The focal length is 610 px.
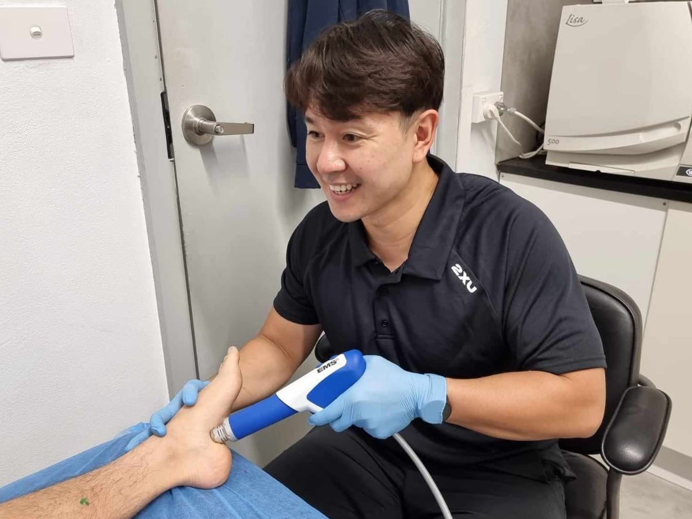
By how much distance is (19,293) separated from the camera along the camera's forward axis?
105 centimetres

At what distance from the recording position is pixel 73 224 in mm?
1093

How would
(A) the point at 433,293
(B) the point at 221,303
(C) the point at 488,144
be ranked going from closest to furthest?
(A) the point at 433,293, (B) the point at 221,303, (C) the point at 488,144

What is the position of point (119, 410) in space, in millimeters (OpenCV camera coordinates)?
(-486, 324, 1270)

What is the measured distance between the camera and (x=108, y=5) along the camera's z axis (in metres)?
1.06

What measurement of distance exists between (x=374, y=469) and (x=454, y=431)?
182mm

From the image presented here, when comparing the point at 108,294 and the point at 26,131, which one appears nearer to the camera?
the point at 26,131

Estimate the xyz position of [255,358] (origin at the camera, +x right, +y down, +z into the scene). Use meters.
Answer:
(-0.18, 0.20, 1.19)

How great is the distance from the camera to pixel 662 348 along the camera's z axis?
71.0 inches

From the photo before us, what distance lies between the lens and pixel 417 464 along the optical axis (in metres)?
1.04

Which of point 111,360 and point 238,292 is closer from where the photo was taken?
point 111,360

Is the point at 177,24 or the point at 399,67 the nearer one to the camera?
the point at 399,67

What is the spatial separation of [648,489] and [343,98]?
1.68 m

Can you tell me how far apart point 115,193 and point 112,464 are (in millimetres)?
508

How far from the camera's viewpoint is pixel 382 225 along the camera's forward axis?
111 centimetres

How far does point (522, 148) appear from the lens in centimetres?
215

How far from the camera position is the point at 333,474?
1.17 meters

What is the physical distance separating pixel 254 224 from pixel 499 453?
2.45 ft

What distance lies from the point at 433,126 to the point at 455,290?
28 cm

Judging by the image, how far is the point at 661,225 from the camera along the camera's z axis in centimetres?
173

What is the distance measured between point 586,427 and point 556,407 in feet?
0.29

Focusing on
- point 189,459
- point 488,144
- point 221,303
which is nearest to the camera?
point 189,459

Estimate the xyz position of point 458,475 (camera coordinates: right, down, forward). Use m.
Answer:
(0.21, 0.40, 1.14)
